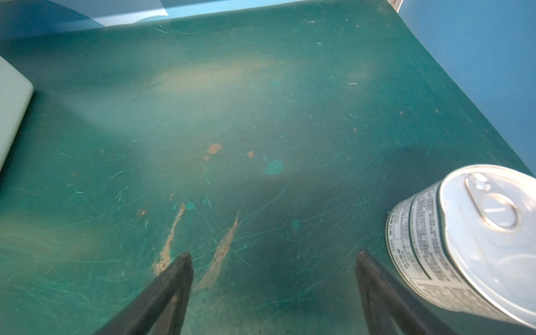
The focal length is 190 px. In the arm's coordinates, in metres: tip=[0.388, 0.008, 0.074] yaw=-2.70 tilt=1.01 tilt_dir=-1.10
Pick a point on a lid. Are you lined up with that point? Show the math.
Lid: pixel (486, 194)
Where the gripper would land if it went straight down: (271, 266)
Error right in the image ≈ 0.128 m
Error up in the image ≈ 0.031 m
Image right, in the arm's axes = (cos(yaw), sin(yaw)) = (cos(-2.70), sin(-2.70)) = (-0.904, -0.427)
Image up, in the arm's axes = (-sin(yaw), cos(yaw)) = (0.427, -0.904)
Move = error right × image right + error up × image up = 0.128 × (-0.904, -0.427) + 0.031 × (0.427, -0.904) = (-0.102, -0.083) m
New position = tip + move = (0.388, 0.008) + (-0.102, -0.083) = (0.286, -0.075) m
Length of the move = √((-0.102)² + (-0.083)²) = 0.132 m
Lined up (within 0.02 m)? 0.132 ≥ 0.02, so no
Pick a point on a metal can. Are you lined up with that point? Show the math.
Metal can: pixel (460, 232)
Where the gripper would land if it went straight down: (271, 266)
Error right in the image ≈ 0.103 m
Error up in the image ≈ 0.012 m
Image right, in the arm's axes = (cos(yaw), sin(yaw)) = (cos(-2.70), sin(-2.70)) = (-0.904, -0.427)
Image up, in the arm's axes = (-sin(yaw), cos(yaw)) = (0.427, -0.904)
Move = error right × image right + error up × image up = 0.103 × (-0.904, -0.427) + 0.012 × (0.427, -0.904) = (-0.088, -0.055) m
New position = tip + move = (0.388, 0.008) + (-0.088, -0.055) = (0.300, -0.047) m
Length of the move = √((-0.088)² + (-0.055)²) = 0.104 m
Lined up (within 0.02 m)? 0.104 ≥ 0.02, so no
